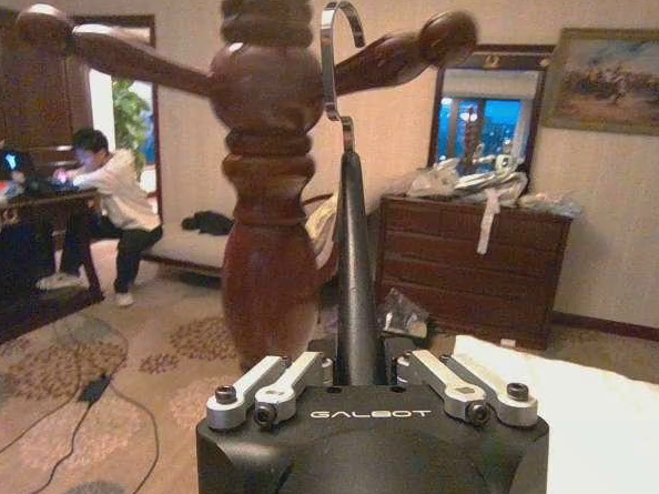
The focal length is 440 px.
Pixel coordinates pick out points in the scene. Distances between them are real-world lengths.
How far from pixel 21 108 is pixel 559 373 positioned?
4.344 m

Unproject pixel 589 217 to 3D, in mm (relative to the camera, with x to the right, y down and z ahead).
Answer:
(1830, -210, 3047)

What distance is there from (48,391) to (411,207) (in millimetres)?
2278

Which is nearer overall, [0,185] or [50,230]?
[0,185]

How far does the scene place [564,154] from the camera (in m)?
3.004

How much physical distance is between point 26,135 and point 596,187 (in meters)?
4.536

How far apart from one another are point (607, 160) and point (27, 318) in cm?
389.7

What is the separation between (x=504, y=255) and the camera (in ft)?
9.149

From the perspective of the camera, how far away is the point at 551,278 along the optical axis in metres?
2.736

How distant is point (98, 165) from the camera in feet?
9.672

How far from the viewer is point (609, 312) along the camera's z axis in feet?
10.356

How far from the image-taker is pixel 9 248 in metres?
2.909

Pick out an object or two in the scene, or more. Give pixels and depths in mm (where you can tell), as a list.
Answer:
- black clothes hanger (352, 264)
- coat stand (266, 187): 335 mm

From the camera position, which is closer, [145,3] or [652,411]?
[652,411]

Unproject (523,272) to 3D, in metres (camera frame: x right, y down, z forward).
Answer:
(1.235, 0.164, 2.777)

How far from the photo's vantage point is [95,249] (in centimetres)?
410.0

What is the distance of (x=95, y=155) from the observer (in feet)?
9.533

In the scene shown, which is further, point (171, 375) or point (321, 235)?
point (321, 235)
